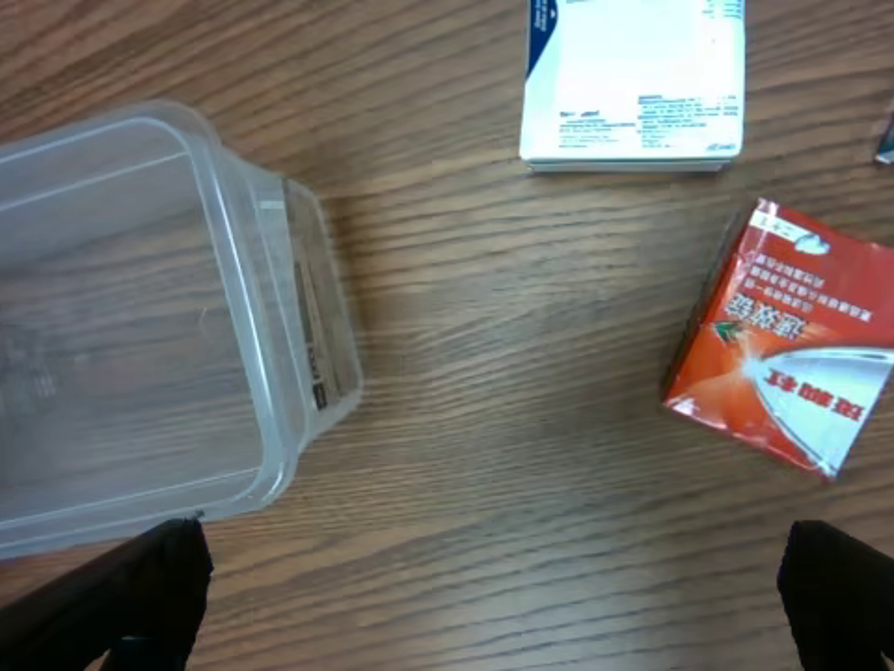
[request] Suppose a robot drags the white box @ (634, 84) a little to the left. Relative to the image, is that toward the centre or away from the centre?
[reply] Toward the centre
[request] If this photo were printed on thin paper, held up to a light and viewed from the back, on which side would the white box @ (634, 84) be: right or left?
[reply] Left
